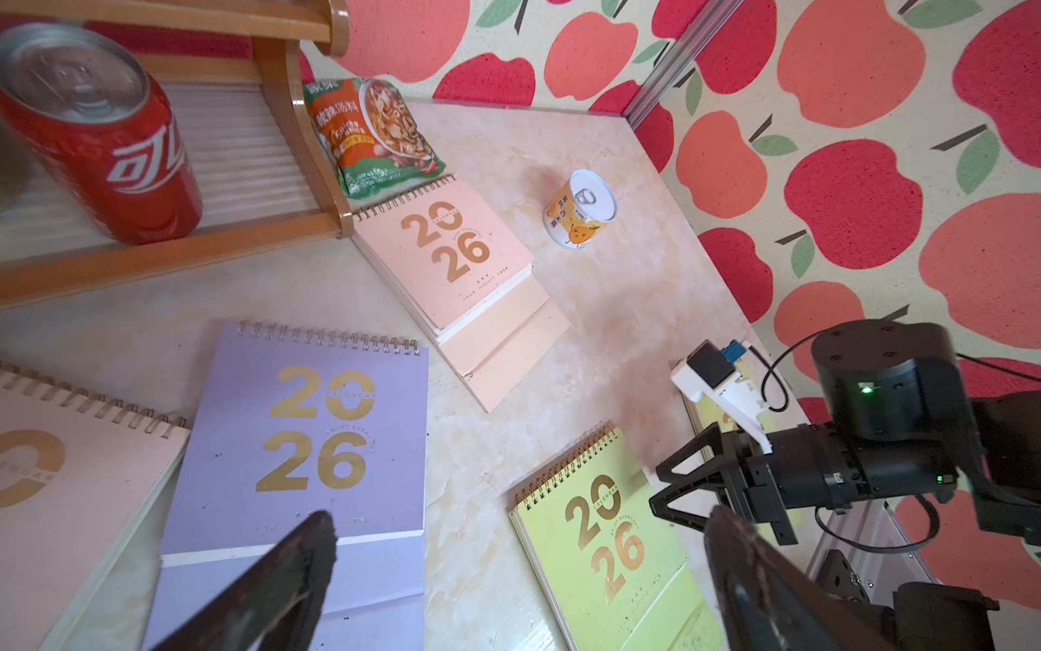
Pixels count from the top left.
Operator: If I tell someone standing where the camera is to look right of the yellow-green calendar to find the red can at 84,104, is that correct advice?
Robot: No.
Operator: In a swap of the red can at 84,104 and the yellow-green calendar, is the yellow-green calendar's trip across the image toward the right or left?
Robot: Left.
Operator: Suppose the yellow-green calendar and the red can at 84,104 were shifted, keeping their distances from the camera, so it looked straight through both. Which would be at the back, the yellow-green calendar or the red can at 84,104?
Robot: The yellow-green calendar.
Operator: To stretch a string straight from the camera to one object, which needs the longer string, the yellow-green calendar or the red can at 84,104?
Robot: The yellow-green calendar.
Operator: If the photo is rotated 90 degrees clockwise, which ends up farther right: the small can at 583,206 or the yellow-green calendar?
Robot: The small can.
